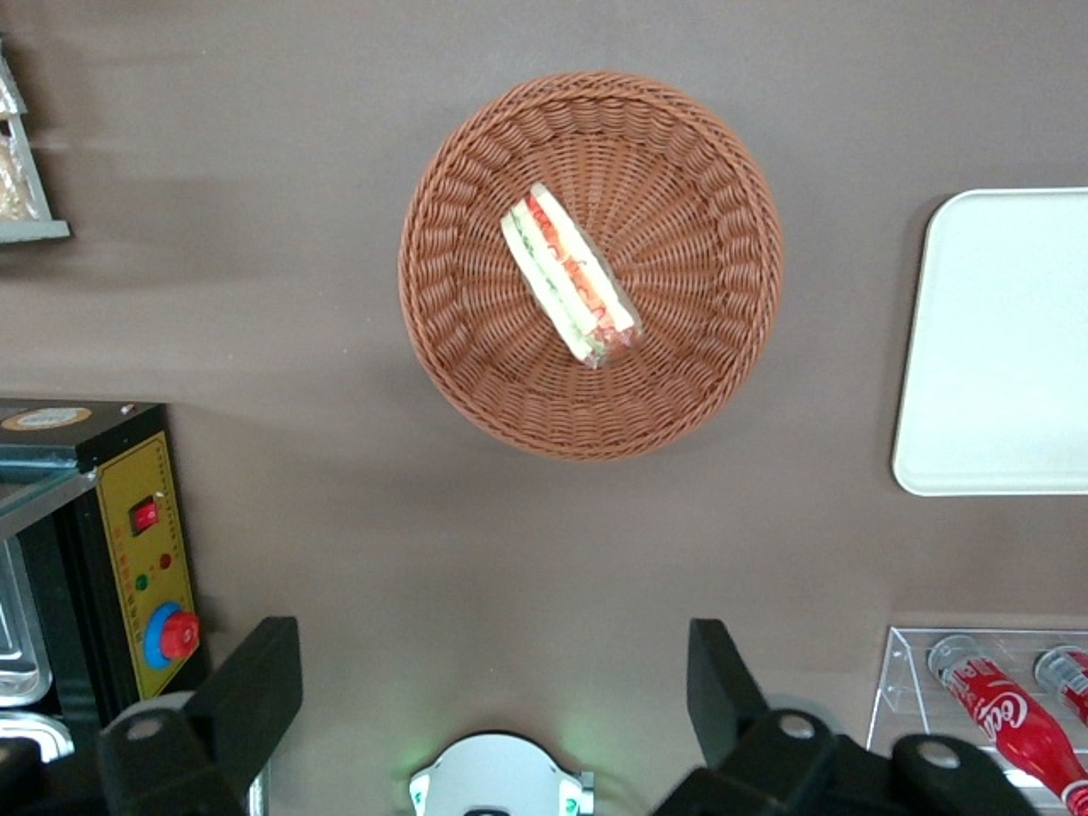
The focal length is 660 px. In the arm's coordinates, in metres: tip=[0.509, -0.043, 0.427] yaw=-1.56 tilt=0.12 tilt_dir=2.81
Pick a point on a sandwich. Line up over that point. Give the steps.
Sandwich: at (570, 277)
Spot straight below the gripper: (549, 344)
Gap right in the image ~ 0.018 m
Gap up in the image ~ 0.062 m
Image right, in the arm's axes = (cos(yaw), sin(yaw)) = (cos(-1.56), sin(-1.56)) = (0.011, -1.000)
Image up, in the arm's axes = (-sin(yaw), cos(yaw)) = (1.000, 0.011)
Move = gap right * image right + gap up * image up = 0.018 * (0.011, -1.000) + 0.062 * (1.000, 0.011) = (0.062, -0.017) m
New position = tip + move = (0.509, -0.043) + (0.062, -0.017) = (0.571, -0.060) m
Distance to move = sqrt(0.062**2 + (-0.017)**2) = 0.064 m
Lined up already (within 0.02 m)? 0.064 >= 0.02, so no
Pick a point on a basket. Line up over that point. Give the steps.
Basket: at (680, 400)
Spot straight below the gripper: (549, 344)
Gap right in the image ~ 0.110 m
Gap up in the image ~ -0.043 m
Image right, in the arm's axes = (cos(yaw), sin(yaw)) = (cos(-1.56), sin(-1.56)) = (0.011, -1.000)
Image up, in the arm's axes = (-sin(yaw), cos(yaw)) = (1.000, 0.011)
Move = gap right * image right + gap up * image up = 0.110 * (0.011, -1.000) + (-0.043) * (1.000, 0.011) = (-0.042, -0.110) m
New position = tip + move = (0.509, -0.043) + (-0.042, -0.110) = (0.467, -0.153) m
Distance to move = sqrt((-0.042)**2 + (-0.110)**2) = 0.118 m
Lined up already (within 0.02 m)? 0.118 >= 0.02, so no
